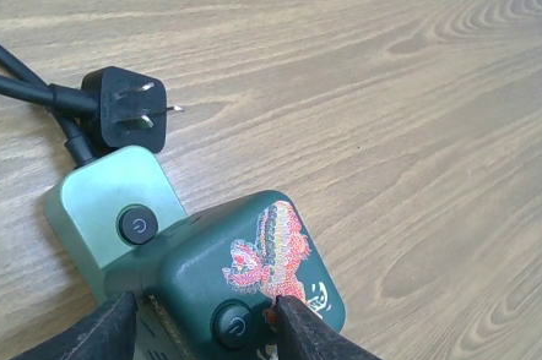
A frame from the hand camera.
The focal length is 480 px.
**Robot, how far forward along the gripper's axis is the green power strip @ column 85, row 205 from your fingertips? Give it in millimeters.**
roughly 49 mm

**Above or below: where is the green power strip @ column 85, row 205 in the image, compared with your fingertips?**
above

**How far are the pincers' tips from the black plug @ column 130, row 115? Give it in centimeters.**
roughly 9.6 cm

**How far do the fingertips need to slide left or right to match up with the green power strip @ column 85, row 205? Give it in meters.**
left: 0.047 m

